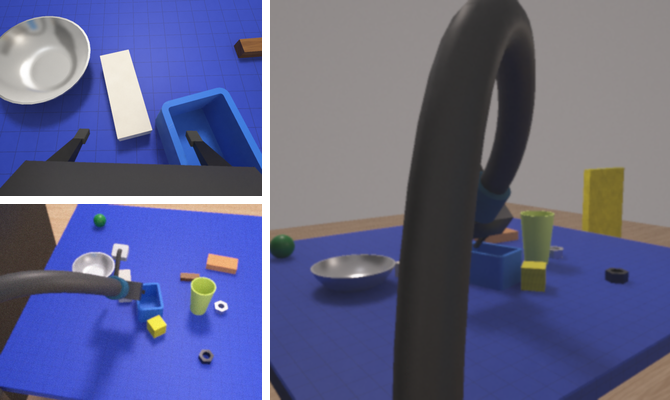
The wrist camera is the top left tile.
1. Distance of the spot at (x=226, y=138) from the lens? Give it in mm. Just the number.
202
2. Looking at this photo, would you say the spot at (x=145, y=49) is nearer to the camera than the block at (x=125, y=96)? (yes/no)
no
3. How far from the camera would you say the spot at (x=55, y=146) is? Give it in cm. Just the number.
23.2
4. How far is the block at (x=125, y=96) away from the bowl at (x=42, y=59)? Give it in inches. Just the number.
6.7
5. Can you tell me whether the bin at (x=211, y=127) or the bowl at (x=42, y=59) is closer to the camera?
bin
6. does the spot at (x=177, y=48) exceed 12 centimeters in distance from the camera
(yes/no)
yes
